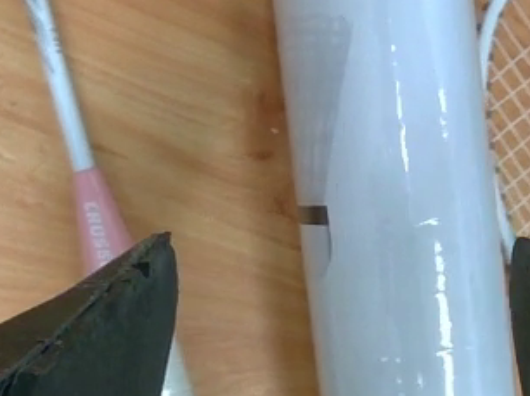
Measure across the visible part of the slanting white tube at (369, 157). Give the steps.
True span ≈ 5.9 cm
Opposite edges: (294, 167), (485, 144)
Span in the image = √((485 - 294)² + (167 - 144)²) = 192 px
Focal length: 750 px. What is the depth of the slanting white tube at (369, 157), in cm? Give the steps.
Depth = focal length · true span / span in the image = 750 · 5.9 / 192 = 23.0 cm
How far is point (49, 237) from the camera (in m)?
0.244
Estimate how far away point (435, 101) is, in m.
0.221
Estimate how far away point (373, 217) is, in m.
0.220
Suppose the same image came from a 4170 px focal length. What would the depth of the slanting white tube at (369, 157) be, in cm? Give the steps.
Depth = focal length · true span / span in the image = 4170 · 5.9 / 192 = 128.1 cm
